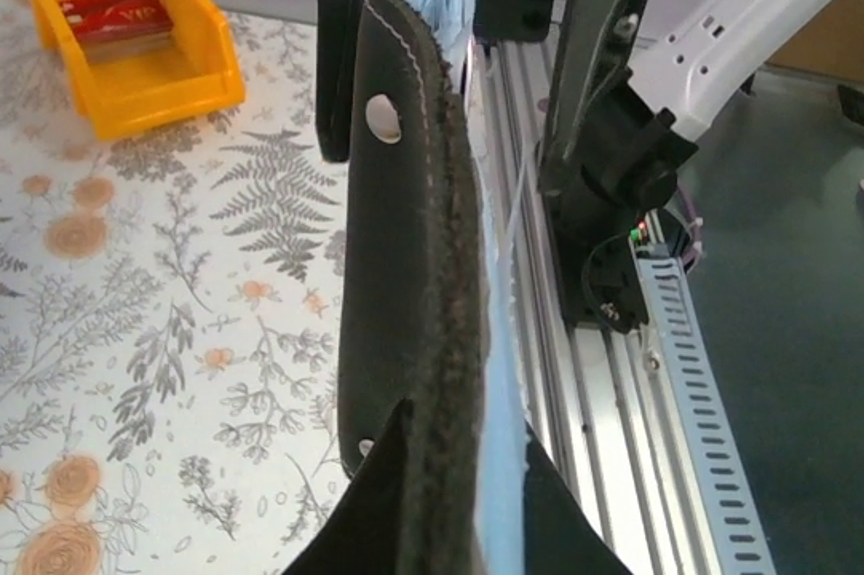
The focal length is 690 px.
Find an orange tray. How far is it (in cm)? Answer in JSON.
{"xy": [163, 87], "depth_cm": 54.2}
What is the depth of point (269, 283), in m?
0.499
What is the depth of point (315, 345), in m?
0.476
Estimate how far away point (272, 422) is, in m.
0.433
